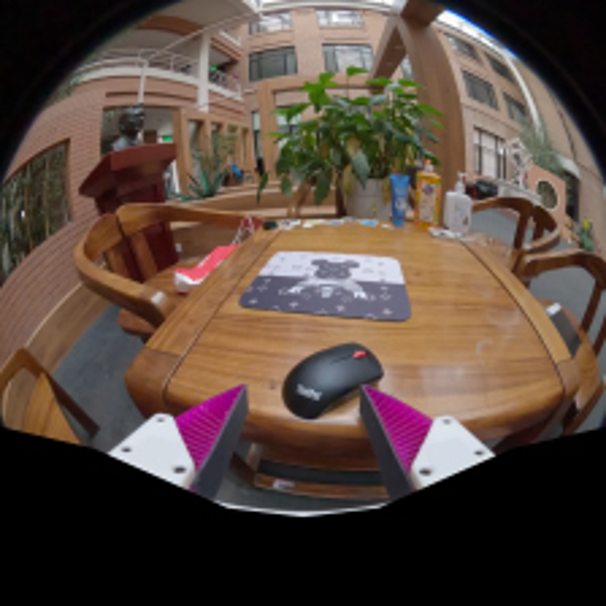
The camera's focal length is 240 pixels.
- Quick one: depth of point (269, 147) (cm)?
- ~422.2 centimetres
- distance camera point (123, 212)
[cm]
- ~71.3 centimetres
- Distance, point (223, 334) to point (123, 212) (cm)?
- ~87.9 centimetres
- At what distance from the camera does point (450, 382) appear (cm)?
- ~20.0 centimetres
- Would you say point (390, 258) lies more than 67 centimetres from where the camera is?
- No
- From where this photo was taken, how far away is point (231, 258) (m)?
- ~0.500 metres
